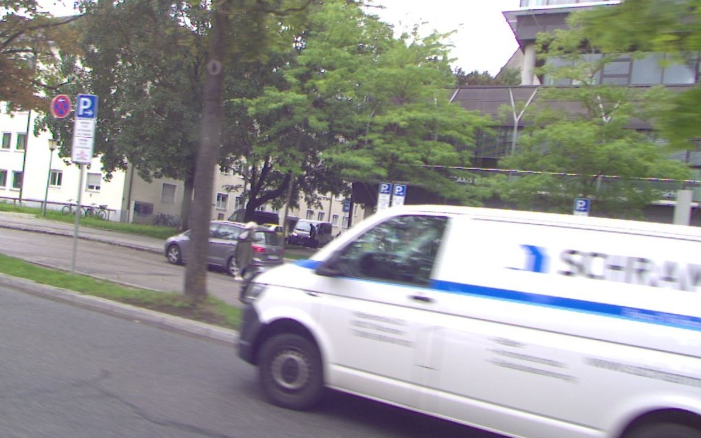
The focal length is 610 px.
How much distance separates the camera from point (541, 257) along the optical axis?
4661mm

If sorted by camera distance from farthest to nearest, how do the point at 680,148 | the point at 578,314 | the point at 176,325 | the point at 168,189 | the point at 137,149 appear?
the point at 168,189, the point at 137,149, the point at 176,325, the point at 680,148, the point at 578,314

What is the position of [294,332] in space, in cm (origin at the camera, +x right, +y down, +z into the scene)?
(-53, 103, 569)

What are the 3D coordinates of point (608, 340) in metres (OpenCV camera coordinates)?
(1.75, 0.80, 4.30)

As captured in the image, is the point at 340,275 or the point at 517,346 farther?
the point at 340,275

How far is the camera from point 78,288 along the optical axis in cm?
1017

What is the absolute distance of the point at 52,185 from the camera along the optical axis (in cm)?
4453

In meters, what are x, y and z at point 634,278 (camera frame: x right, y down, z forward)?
(1.93, 0.39, 4.33)

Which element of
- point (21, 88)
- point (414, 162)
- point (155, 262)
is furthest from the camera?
point (414, 162)

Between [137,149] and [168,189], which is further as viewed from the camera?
[168,189]

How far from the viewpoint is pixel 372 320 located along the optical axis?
16.6 feet

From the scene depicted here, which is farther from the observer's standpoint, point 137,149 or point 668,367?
point 137,149

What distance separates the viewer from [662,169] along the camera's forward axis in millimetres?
18928

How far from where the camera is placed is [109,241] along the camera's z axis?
79.0 feet

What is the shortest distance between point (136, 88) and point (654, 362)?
25.0 meters

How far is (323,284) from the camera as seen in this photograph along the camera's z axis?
17.4 ft

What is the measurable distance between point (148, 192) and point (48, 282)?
34.1 m

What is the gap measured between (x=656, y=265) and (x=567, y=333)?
73 cm

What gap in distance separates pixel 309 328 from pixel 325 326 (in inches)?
20.5

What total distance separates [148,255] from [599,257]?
19097mm

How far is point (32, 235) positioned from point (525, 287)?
75.2 ft

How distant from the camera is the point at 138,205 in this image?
41602 mm

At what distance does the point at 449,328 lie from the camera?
476 cm
